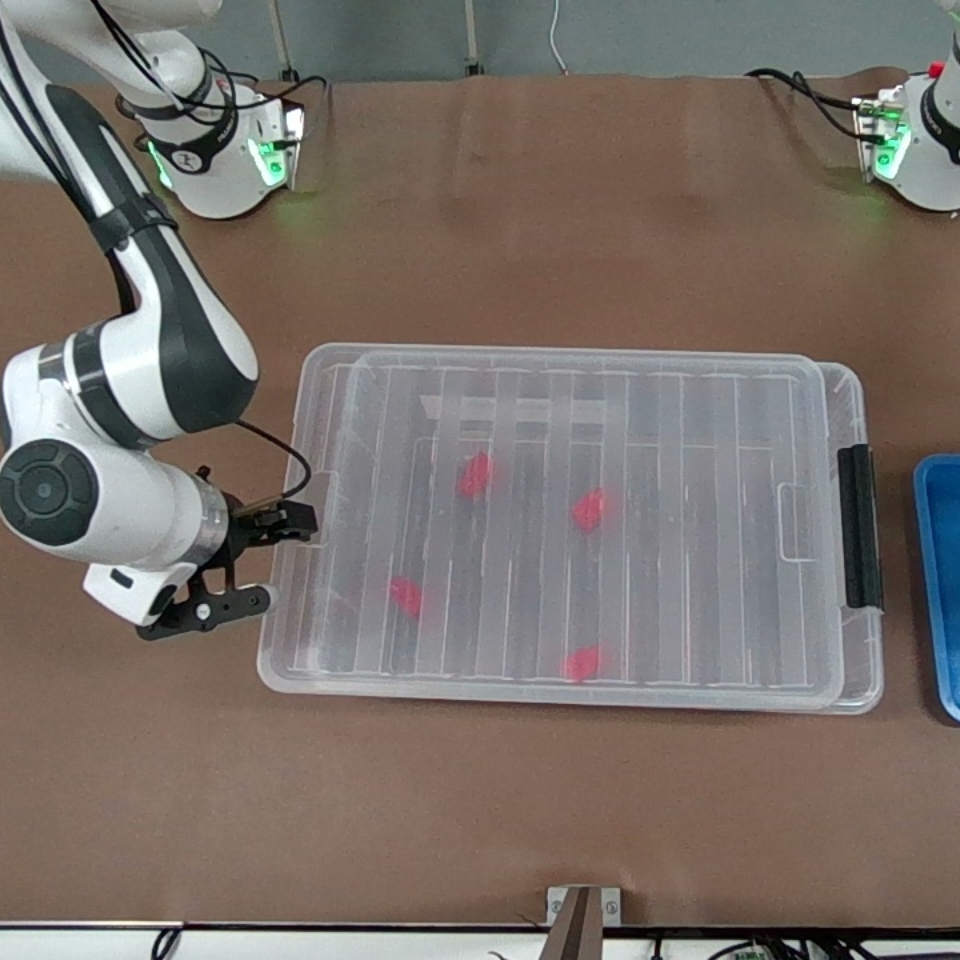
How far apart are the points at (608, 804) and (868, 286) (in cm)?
78.3
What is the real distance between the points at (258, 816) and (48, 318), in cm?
76.7
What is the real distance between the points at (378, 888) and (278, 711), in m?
0.237
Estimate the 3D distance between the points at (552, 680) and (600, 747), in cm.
19.4
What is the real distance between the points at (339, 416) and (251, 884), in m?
0.533
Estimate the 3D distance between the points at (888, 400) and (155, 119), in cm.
102.1
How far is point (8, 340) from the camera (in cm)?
123.5
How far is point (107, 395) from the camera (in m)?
0.616
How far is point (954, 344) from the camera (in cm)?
121.1
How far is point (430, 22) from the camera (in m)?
2.557
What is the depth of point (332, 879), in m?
0.983
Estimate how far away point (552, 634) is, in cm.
88.8
